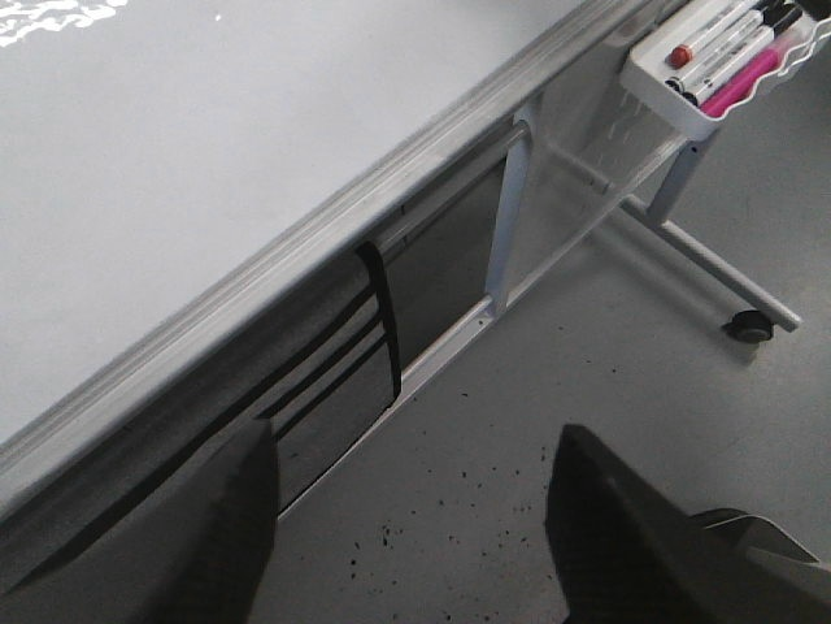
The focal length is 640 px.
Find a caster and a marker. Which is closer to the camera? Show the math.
Caster: at (751, 328), depth: about 108.0 cm
Marker: at (719, 20), depth: about 49.7 cm
Compare the depths: 49.7 < 108.0
Answer: marker
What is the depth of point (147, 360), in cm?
23.3
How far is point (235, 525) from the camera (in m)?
0.088
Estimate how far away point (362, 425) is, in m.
0.577
